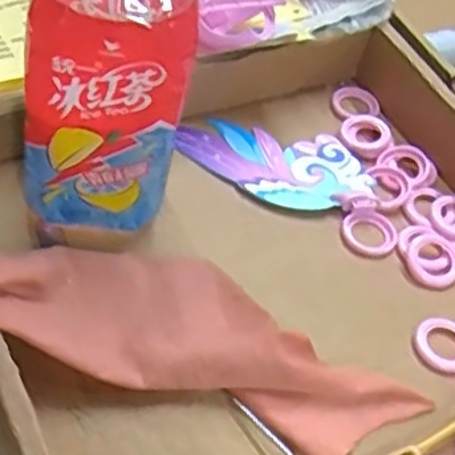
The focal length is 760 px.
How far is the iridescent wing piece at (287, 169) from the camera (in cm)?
54.8
